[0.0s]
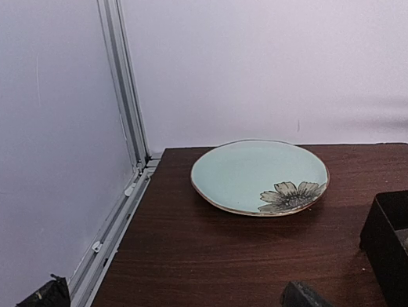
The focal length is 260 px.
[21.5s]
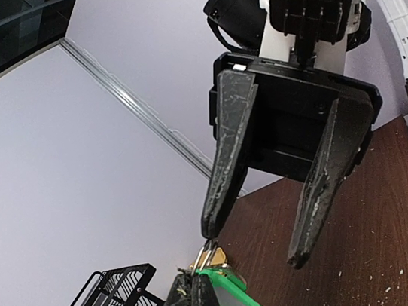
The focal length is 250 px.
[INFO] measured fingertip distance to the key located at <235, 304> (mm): 24
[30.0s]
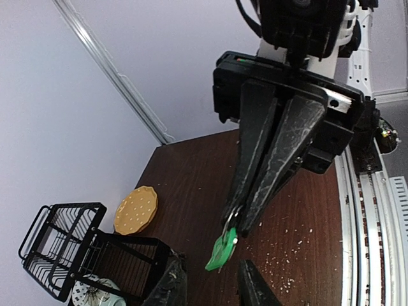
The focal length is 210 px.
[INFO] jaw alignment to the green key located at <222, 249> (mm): 5 to the right / 6 up
